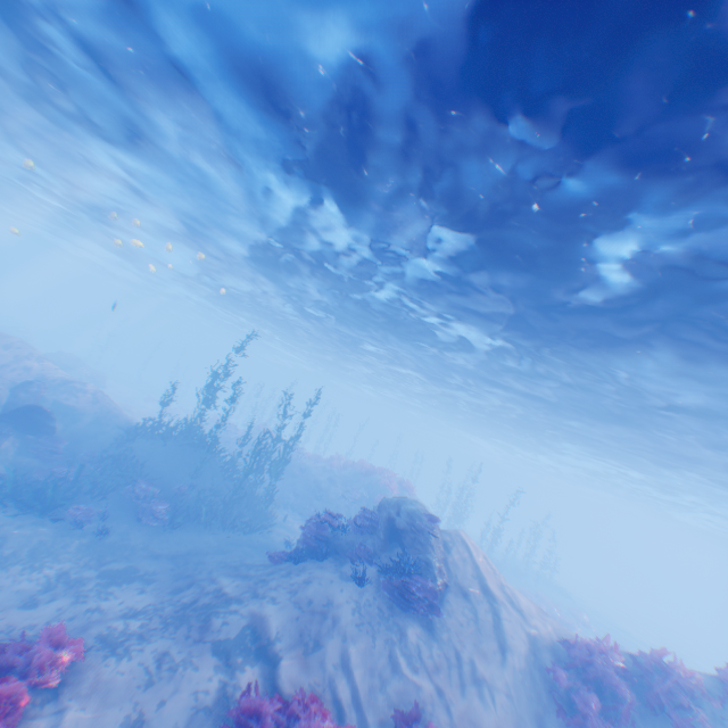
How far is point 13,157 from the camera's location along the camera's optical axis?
21781 mm

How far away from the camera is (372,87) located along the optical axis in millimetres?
7457

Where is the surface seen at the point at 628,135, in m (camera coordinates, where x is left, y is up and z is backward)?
(-4.57, 3.94, -6.29)

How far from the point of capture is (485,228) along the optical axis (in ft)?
33.0

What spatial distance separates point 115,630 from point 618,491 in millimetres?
55012

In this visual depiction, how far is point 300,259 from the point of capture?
1789 centimetres

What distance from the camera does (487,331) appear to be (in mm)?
16562

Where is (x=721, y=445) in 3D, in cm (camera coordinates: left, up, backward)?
(-1728, -393, -1758)

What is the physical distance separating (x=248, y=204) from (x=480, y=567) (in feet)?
52.6

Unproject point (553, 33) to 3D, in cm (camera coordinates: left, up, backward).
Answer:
(-281, 490, -539)

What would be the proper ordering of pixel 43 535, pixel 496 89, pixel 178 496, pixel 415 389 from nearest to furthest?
pixel 496 89 → pixel 43 535 → pixel 178 496 → pixel 415 389

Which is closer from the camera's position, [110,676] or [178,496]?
[110,676]

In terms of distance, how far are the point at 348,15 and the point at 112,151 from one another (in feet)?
46.2

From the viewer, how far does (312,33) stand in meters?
6.93

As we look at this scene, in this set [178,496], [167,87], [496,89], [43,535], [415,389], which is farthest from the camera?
[415,389]

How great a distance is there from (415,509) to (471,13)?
42.0 feet

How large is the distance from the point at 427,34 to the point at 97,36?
9088 mm

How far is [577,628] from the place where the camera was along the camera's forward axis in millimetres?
24406

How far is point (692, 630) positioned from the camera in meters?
51.0

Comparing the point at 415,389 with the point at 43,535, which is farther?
the point at 415,389

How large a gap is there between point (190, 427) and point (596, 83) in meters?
19.6

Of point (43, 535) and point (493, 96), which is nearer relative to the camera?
point (493, 96)

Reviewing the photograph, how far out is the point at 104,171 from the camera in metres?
17.8
